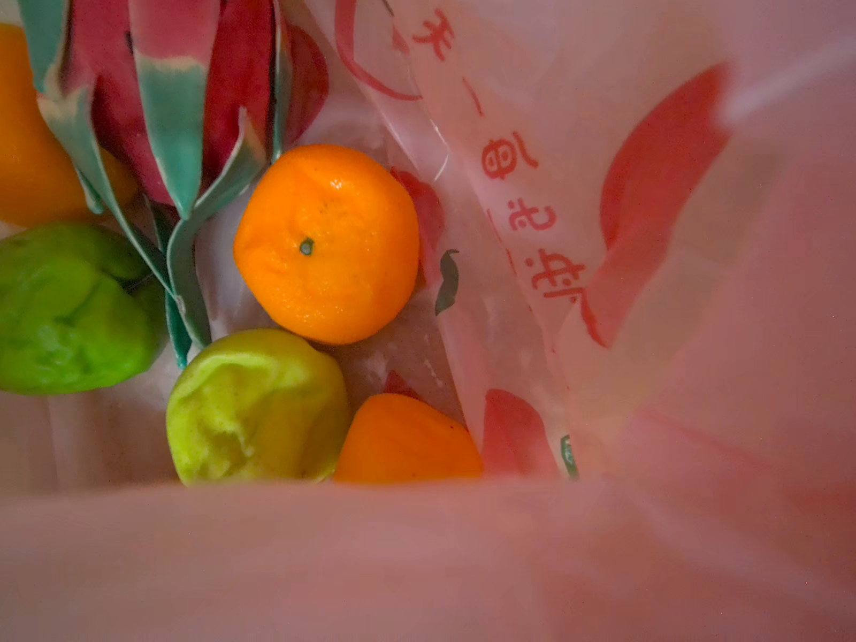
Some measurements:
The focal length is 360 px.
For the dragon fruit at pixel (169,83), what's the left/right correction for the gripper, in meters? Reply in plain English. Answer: The side offset from the fingertips to the dragon fruit at pixel (169,83) works out to 0.064 m left.
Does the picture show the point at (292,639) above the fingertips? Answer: No.
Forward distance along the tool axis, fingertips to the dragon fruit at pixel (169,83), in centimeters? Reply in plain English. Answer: Looking down the gripper's axis, the fingertips are behind the dragon fruit at pixel (169,83) by 6.9 cm.
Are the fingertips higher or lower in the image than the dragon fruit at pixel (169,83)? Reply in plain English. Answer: In the image, the fingertips appear lower than the dragon fruit at pixel (169,83).
